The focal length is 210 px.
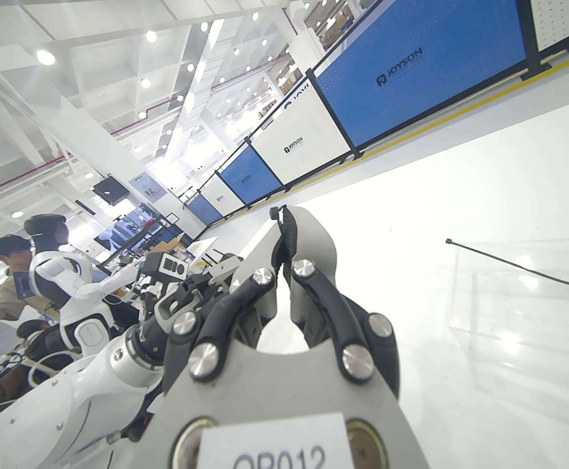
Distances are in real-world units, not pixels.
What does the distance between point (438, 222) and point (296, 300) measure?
11.77 inches

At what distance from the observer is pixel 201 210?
17.441ft

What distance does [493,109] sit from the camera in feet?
4.84

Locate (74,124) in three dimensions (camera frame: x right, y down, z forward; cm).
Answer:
(-472.6, -226.7, 432.9)

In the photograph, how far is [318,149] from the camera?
8.934ft

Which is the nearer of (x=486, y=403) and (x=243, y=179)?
(x=486, y=403)

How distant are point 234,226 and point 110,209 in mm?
3868

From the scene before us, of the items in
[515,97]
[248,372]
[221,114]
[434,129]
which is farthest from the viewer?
[221,114]

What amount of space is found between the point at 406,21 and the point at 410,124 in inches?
32.44

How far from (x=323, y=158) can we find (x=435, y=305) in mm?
2789

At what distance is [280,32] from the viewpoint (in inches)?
266.80

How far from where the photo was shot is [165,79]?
5975mm

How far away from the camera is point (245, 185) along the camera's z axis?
3.89m

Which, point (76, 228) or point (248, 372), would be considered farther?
point (76, 228)

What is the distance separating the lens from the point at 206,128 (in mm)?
6634

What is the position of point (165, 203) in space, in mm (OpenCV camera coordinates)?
(-3182, -593, 5192)

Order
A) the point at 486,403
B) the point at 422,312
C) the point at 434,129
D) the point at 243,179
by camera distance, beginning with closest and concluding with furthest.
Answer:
1. the point at 486,403
2. the point at 422,312
3. the point at 434,129
4. the point at 243,179

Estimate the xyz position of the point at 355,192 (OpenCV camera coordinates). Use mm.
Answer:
(180, -89, 526)

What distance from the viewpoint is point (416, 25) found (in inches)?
62.97

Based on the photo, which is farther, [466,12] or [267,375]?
[466,12]

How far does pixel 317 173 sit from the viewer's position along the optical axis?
3.01 m

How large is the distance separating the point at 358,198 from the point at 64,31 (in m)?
7.22

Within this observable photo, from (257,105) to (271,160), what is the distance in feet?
17.00
